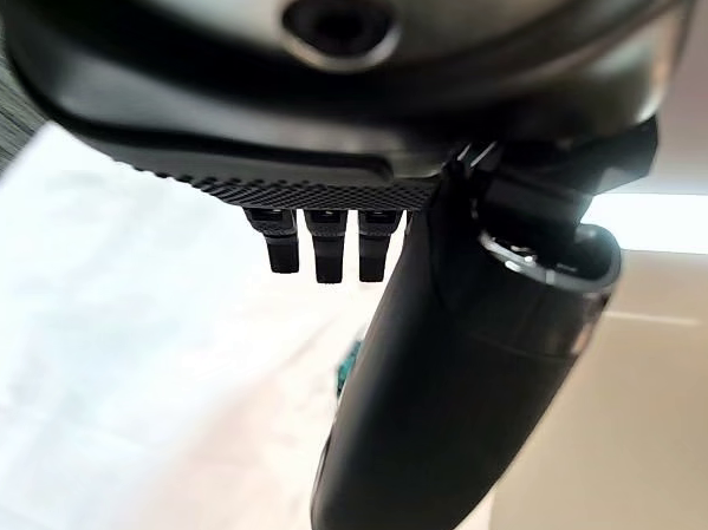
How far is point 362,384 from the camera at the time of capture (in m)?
0.074

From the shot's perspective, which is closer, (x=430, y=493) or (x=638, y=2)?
(x=638, y=2)

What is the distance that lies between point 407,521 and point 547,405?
0.040 metres

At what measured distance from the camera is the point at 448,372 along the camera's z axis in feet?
0.198

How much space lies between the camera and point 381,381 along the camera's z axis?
7.0cm

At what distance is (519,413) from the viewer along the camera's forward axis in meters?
0.062

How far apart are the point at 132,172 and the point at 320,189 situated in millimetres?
323

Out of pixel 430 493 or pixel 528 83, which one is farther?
pixel 430 493

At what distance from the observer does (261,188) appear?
78 millimetres

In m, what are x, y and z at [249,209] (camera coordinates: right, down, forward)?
(-0.031, -0.017, 0.109)

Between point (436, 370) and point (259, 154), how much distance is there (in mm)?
48

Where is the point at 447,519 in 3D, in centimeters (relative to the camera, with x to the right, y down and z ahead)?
(2.0, 5.5, 7.4)

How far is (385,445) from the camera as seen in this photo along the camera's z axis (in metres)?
0.071

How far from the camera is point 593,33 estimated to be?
41 millimetres

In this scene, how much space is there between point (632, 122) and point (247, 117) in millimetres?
56

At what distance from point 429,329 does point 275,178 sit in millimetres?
41

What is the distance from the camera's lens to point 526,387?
0.194 feet

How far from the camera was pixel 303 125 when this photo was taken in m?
0.055

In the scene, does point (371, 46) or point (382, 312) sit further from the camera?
point (382, 312)

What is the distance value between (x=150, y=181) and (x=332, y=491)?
0.325 metres

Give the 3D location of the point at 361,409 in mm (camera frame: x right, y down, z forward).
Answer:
(2, 30, 74)
